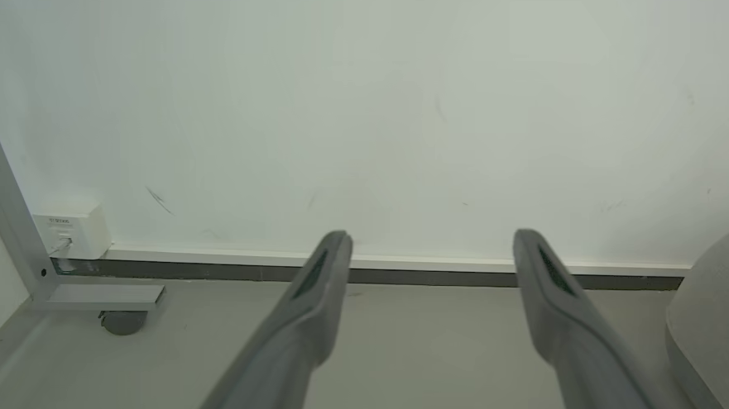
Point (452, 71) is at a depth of 61 centimetres.
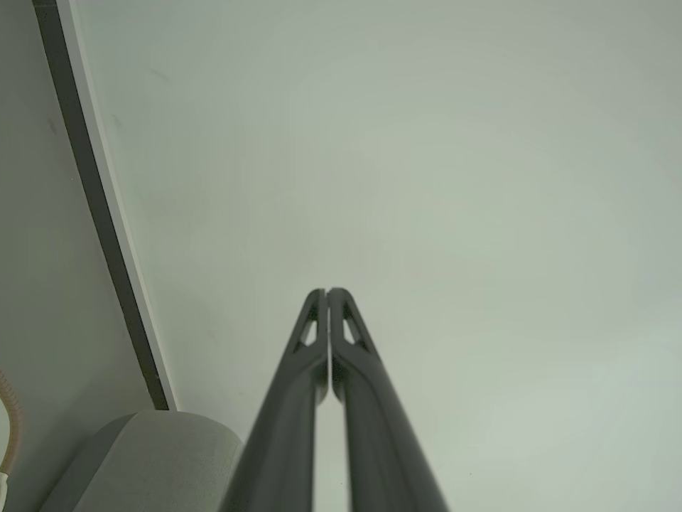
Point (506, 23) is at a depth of 55 centimetres.
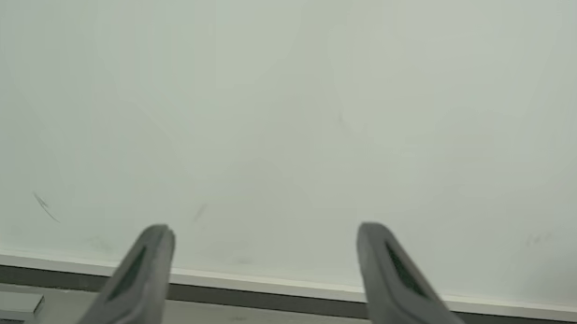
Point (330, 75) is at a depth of 65 centimetres.
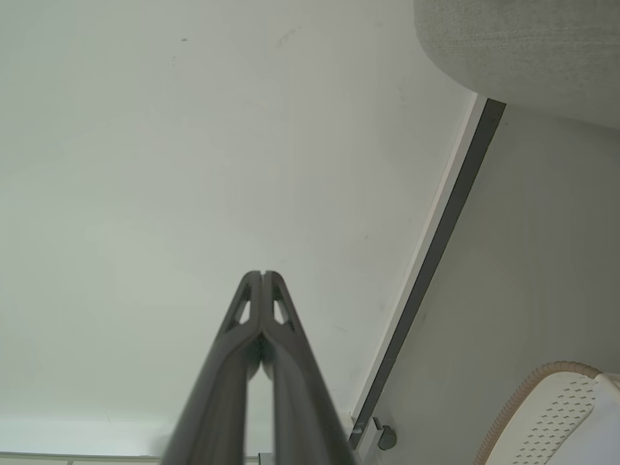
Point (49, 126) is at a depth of 53 centimetres.
